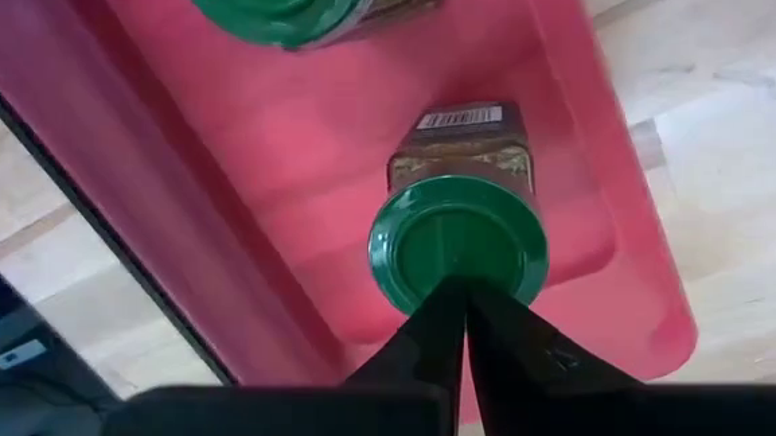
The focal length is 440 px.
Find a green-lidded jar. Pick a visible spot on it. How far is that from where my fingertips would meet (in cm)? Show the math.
Where the fingertips would meet: at (465, 294), depth ~ 11.0 cm
Green-lidded jar: at (457, 228), depth ~ 10.3 cm
Forward = object depth - fingertip depth = 10.3 - 11.0 = -0.7 cm
Right of the fingertips ~ -0.2 cm
Down from the fingertips ~ -1.7 cm
Straight-line distance = sqrt(forward**2 + right**2 + down**2) = sqrt((-0.7)**2 + (-0.2)**2 + (-1.7)**2) = 1.8 cm
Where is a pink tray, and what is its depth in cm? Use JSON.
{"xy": [222, 137], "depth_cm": 21.8}
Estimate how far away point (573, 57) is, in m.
0.183
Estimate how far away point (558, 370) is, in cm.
6.1
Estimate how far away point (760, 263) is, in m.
0.210
